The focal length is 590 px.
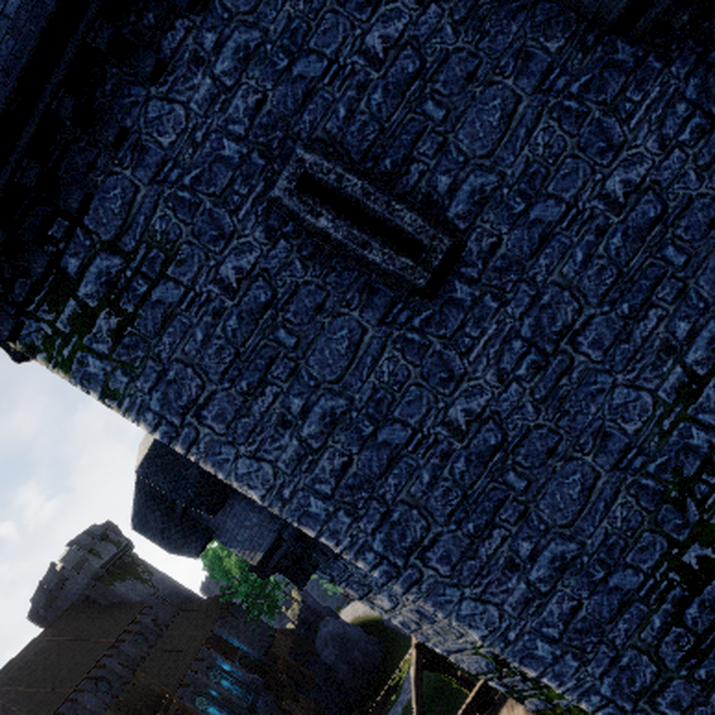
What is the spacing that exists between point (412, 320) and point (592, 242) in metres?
2.47

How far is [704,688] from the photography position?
7.95m

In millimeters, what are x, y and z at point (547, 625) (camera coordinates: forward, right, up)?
(8039, 2570, -3605)

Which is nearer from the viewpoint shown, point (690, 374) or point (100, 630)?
point (690, 374)

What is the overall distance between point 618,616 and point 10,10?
36.3 ft

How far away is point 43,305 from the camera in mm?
8168

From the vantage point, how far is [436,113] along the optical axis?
7.49 meters

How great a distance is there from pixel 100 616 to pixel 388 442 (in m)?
52.1

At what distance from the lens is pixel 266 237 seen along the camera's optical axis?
7826 mm

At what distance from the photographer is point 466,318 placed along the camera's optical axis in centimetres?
772

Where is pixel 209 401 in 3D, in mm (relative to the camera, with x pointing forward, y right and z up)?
(8110, -2020, -598)

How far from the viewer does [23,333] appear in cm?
829

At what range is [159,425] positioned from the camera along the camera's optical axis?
829cm

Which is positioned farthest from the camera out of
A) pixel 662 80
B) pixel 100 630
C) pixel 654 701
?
pixel 100 630

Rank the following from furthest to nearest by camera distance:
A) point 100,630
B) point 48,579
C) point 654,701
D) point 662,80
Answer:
point 48,579 → point 100,630 → point 654,701 → point 662,80

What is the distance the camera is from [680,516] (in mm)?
7750

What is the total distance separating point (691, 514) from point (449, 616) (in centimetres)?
348

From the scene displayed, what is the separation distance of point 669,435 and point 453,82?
531cm

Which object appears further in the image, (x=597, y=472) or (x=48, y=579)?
(x=48, y=579)

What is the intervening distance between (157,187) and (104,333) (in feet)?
6.96

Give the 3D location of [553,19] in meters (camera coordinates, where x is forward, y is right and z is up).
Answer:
(7.27, 2.44, 4.21)

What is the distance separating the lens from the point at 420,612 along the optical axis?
13385 millimetres

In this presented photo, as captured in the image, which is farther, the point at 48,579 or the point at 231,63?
the point at 48,579
